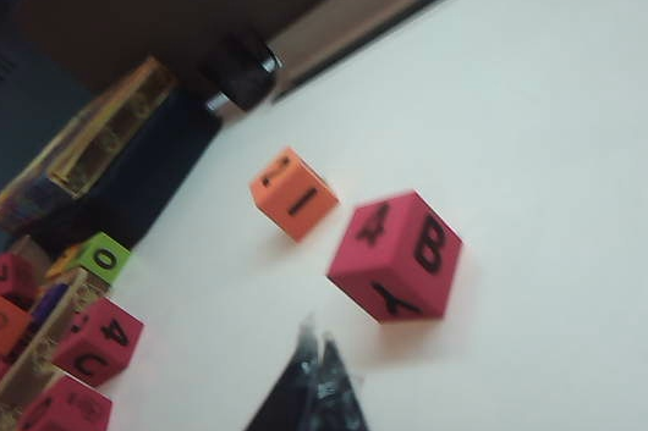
> If the items were numbered upward starting from the bottom of the picture, which of the pinkish-red block at 397,254 or the red block at 69,407 gets the smaller number?
the red block
> Suppose a depth sensor read the pinkish-red block at 397,254 as exactly as far away as the red block at 69,407, and the reading for the red block at 69,407 was accurate. Was the reading for the pinkish-red block at 397,254 too low or too high?
too high
> To get the red block at 69,407 sharp after focusing on the pinkish-red block at 397,254, would the focus have to move closer in?
no
> If this shot were printed on clear film and looked at from the front, would the pinkish-red block at 397,254 appear on the right or left of the orange block at 289,193?
right
> If the pinkish-red block at 397,254 were knocked directly away from the orange block at 289,193, would it slide toward the right or left edge of the picture?
right
> A caption banner slides in from one edge of the photo. From which edge, bottom or top, must it come to cover the red block at 69,407 before the pinkish-red block at 397,254?
bottom
